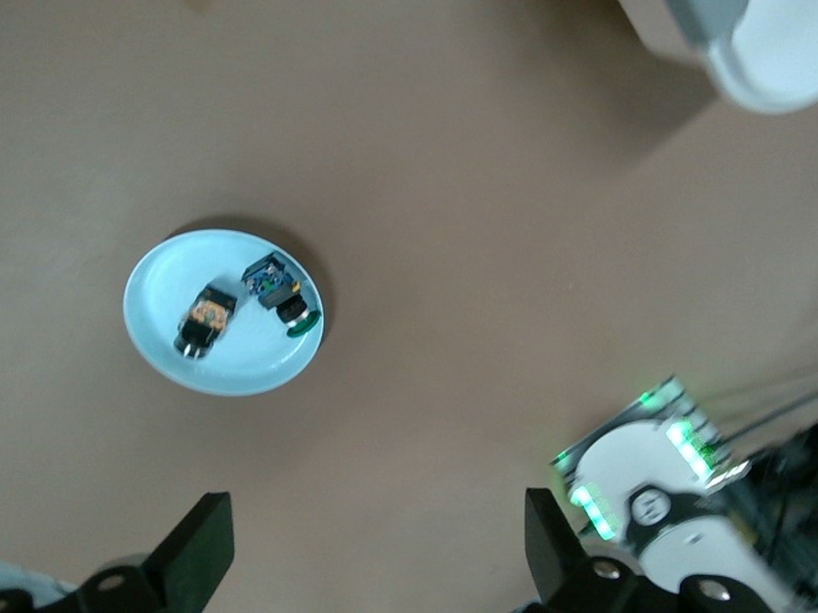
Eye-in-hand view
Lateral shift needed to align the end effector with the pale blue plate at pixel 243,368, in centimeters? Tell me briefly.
Approximately 17.4 cm left.

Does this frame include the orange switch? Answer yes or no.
yes

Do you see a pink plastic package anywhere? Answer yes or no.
no

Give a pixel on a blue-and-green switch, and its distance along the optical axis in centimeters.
276,286, 46.1 cm

